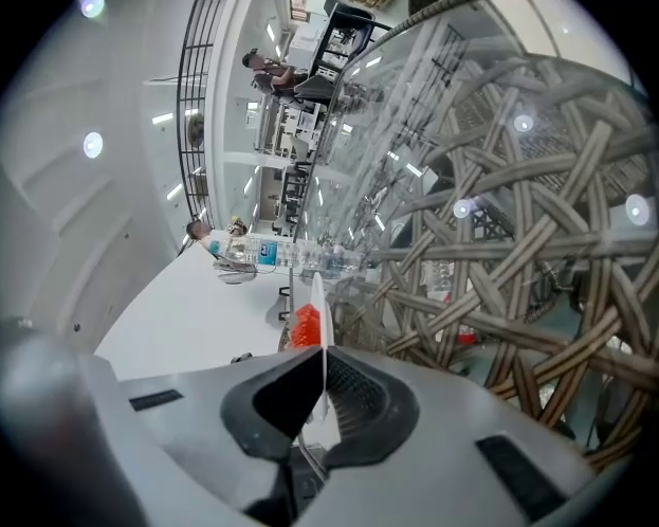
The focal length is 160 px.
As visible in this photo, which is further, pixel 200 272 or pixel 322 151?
pixel 200 272

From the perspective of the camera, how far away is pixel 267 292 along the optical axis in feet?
6.614

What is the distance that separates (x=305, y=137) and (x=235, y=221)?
104.12 inches

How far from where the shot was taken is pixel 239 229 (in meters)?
1.432

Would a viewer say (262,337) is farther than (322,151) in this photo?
Yes

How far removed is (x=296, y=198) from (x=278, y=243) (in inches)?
86.38

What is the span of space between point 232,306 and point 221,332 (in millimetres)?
348

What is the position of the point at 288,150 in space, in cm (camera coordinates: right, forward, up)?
(-85.0, 286.0, 234.8)

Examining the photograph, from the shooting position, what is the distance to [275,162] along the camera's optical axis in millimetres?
2889

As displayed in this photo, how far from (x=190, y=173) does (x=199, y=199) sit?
739 millimetres

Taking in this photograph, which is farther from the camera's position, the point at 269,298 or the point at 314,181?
the point at 269,298

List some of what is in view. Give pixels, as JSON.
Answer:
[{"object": "plate", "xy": [319, 307]}]

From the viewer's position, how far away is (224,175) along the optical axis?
9.625 ft

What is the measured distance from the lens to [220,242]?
1.038 ft

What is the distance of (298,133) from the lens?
2732 millimetres

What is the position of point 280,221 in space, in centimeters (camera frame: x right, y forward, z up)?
(-70.0, 220.0, 60.4)

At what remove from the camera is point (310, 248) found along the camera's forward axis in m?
0.368

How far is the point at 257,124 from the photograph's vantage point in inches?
92.30
